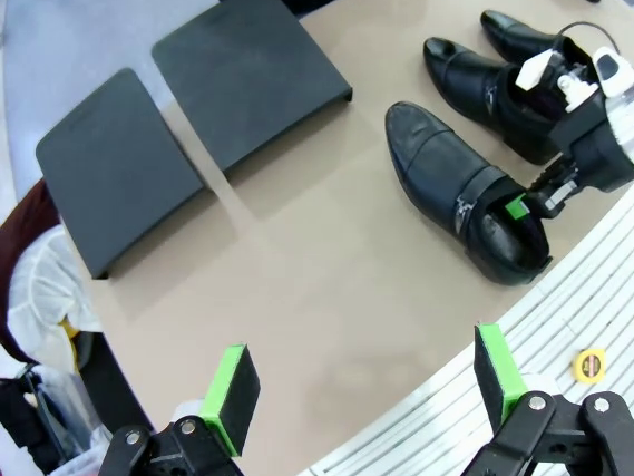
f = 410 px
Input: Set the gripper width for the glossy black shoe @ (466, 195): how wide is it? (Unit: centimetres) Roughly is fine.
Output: around 10 centimeters
